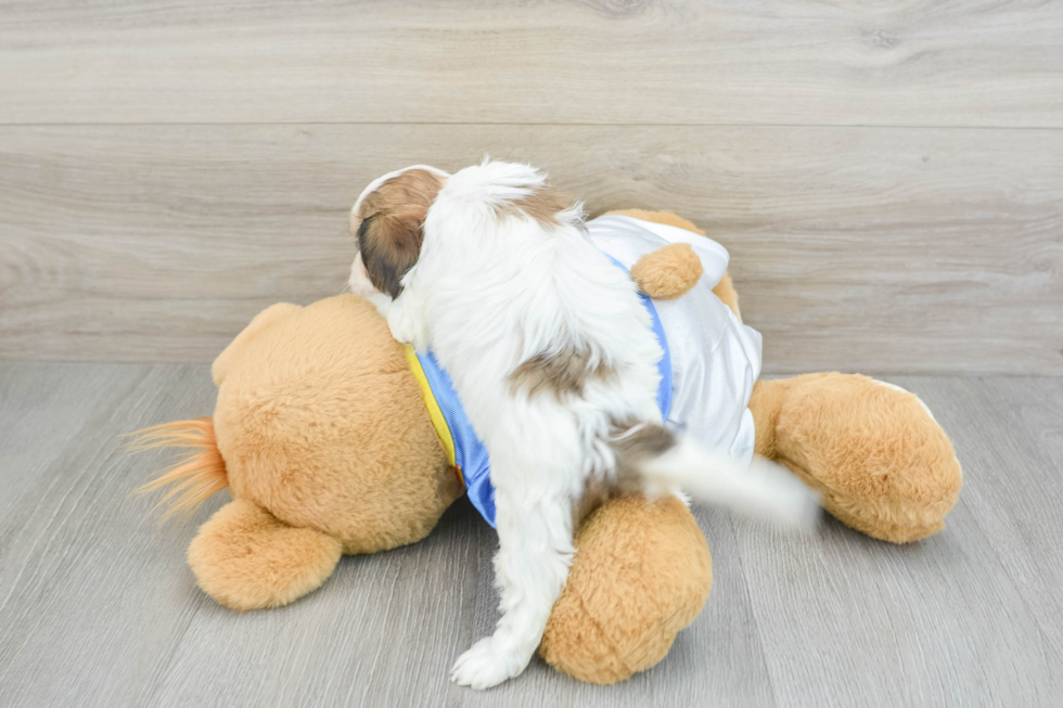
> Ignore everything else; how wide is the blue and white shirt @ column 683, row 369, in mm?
194 mm
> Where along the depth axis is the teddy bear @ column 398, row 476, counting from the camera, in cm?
60.9 cm
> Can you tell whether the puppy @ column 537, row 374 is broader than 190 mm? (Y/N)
N
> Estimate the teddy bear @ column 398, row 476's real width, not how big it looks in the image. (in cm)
27.0 cm
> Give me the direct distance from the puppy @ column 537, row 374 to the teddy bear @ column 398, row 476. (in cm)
13.0 cm
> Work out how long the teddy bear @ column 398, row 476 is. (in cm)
49.0 cm
